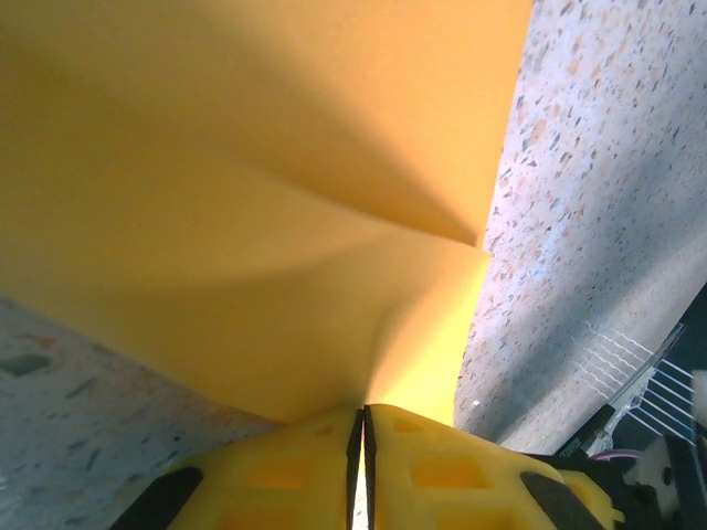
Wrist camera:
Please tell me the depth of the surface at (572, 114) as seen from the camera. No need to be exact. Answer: 9 cm.
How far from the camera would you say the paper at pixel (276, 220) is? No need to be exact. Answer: Roughly 5 cm from the viewpoint.
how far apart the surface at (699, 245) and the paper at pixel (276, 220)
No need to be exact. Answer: Just about 35 cm.
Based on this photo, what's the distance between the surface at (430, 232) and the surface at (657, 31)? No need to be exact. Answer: It's about 7 cm.
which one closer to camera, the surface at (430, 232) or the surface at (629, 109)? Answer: The surface at (430, 232) is the nearer one.
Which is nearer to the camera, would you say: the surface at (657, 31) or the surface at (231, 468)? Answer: Closer: the surface at (231, 468)
